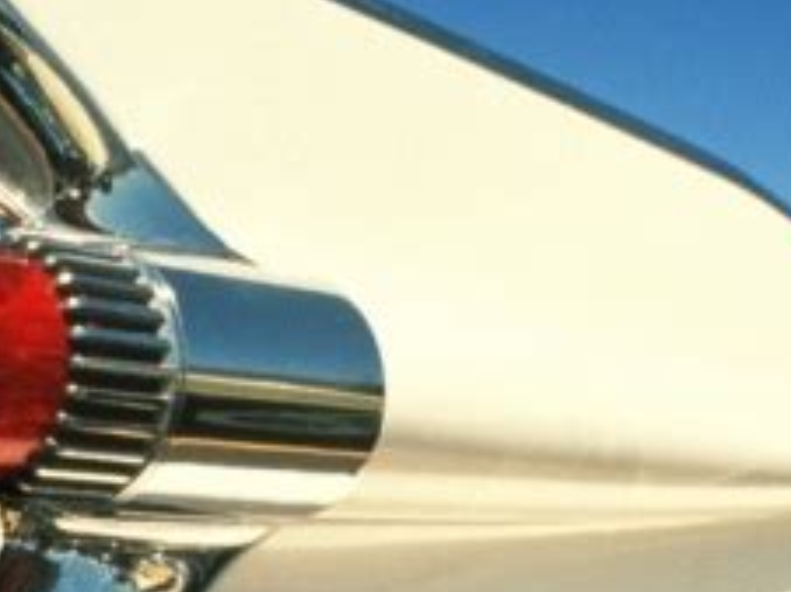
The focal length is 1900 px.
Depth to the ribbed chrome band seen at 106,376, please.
62.4cm
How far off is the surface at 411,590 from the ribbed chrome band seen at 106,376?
29.8cm
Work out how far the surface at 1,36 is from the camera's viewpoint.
73.5cm
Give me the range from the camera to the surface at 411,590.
87.6cm
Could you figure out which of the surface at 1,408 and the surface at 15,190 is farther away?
The surface at 15,190
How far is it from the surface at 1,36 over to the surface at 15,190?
6.1cm
